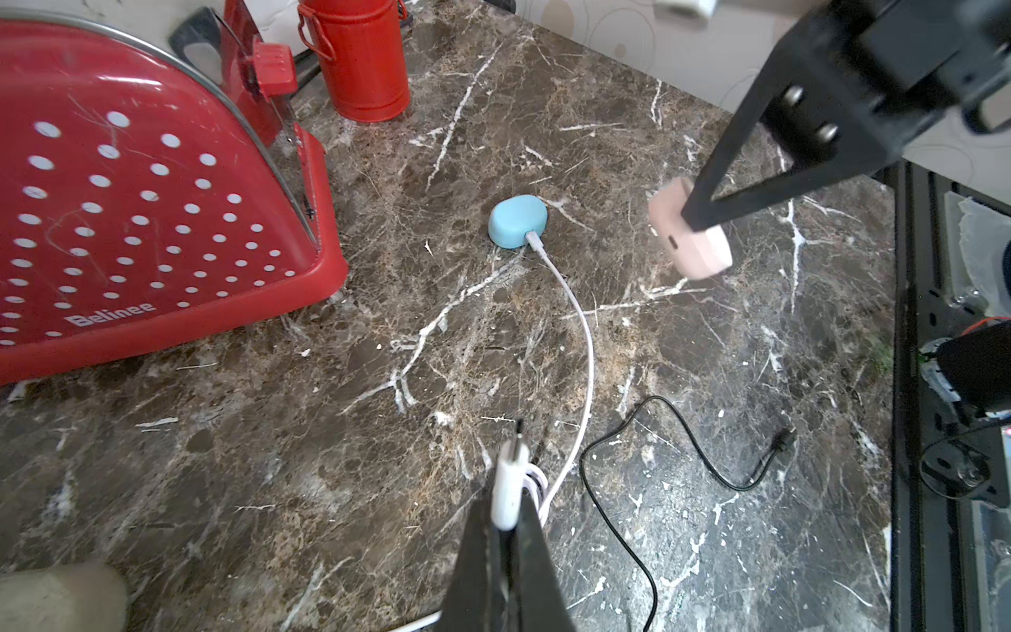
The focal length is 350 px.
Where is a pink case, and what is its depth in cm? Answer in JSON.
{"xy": [691, 240], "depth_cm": 21.2}
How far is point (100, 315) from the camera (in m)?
0.226
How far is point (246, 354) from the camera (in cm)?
28.0
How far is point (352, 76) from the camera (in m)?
0.360
